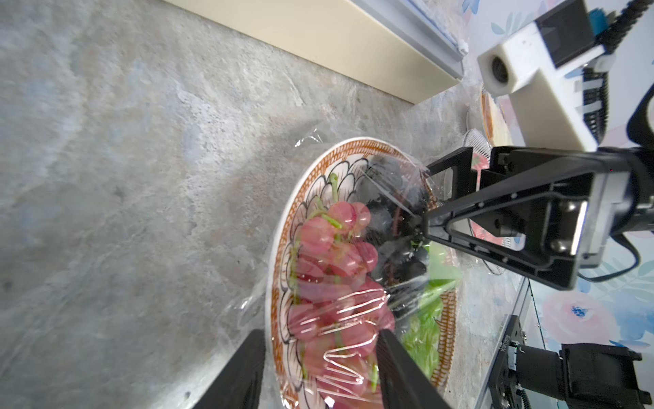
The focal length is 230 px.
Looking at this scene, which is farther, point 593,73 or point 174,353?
point 593,73

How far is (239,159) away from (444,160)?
7.39 inches

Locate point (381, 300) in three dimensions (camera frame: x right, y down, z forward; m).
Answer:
(0.032, 0.047, 0.124)

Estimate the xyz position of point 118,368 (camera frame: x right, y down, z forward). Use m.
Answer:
(-0.084, 0.062, 0.094)

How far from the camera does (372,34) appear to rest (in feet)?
0.56

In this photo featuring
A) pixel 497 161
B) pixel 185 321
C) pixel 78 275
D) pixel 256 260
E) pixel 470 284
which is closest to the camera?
pixel 78 275

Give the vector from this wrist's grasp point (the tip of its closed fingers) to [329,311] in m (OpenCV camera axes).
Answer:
(0.004, -0.002, 0.020)

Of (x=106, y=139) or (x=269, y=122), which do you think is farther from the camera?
(x=269, y=122)

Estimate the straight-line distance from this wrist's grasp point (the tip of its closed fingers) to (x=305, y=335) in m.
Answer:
0.02

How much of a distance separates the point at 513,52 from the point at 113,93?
22.3cm

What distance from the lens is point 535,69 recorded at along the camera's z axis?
0.467 ft

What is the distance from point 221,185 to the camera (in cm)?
13.0

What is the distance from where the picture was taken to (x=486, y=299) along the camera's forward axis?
38.4 centimetres

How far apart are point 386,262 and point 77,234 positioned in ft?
0.51

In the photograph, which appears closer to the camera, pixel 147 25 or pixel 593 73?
pixel 147 25

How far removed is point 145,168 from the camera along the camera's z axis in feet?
0.36

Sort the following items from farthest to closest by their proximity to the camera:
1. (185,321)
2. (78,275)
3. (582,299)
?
(582,299) → (185,321) → (78,275)

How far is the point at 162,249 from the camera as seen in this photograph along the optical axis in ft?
0.36

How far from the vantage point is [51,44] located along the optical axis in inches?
3.69

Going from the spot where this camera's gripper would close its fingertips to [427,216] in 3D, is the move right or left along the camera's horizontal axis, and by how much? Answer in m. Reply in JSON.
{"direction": "right", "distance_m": 0.064}

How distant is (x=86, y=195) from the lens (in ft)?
0.31

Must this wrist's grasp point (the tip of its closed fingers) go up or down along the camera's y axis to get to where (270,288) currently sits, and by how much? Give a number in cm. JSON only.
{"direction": "up", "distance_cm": 1.8}

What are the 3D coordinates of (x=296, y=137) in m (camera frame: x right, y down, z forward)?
(-0.019, -0.049, 0.169)

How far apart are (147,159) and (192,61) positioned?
2.34 inches

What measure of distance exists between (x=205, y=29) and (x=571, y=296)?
85.4cm

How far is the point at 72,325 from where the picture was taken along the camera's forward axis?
0.09 m
